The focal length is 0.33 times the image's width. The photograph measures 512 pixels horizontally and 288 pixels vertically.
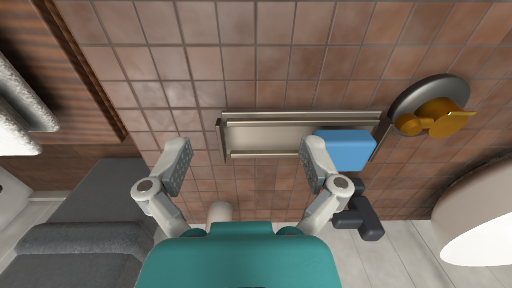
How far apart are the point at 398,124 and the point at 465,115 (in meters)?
0.093

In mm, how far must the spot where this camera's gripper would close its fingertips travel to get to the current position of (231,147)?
248

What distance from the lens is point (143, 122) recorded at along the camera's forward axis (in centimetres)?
33.9

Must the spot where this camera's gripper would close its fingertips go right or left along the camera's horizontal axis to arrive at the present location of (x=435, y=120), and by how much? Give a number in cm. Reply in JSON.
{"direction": "right", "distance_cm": 28.2}

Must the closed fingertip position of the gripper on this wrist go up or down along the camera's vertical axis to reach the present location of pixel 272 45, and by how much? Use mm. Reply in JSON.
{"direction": "up", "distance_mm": 139}

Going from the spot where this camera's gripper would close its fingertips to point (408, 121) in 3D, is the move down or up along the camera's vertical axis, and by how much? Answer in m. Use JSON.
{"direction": "up", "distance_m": 0.034}

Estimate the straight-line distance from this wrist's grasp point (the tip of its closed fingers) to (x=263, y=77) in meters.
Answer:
0.199

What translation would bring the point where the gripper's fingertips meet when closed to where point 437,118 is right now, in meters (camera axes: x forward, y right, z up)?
(0.160, 0.284, 0.039)

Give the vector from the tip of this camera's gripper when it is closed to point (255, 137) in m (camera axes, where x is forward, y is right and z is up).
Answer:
(0.229, 0.006, 0.013)

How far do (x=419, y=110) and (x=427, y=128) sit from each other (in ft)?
0.108

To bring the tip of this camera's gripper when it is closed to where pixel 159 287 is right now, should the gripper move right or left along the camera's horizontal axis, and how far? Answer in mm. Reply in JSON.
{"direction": "left", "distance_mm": 18}

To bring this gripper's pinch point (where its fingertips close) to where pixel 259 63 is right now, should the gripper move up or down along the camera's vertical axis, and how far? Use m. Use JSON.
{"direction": "up", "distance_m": 0.121}

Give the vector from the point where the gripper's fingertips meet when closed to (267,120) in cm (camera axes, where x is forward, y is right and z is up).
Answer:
(18.6, 2.6, 3.9)

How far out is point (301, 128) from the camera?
337mm

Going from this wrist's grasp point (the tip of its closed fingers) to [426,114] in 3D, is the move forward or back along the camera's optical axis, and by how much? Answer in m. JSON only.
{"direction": "forward", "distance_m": 0.174}

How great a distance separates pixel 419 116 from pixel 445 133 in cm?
5.8

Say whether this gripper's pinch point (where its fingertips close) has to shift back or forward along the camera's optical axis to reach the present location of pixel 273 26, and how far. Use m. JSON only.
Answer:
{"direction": "forward", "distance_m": 0.124}

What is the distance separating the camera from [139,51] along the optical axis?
10.25 inches

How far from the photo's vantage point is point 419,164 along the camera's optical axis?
43.2cm

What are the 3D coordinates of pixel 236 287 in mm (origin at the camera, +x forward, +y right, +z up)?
(47, -5, -37)
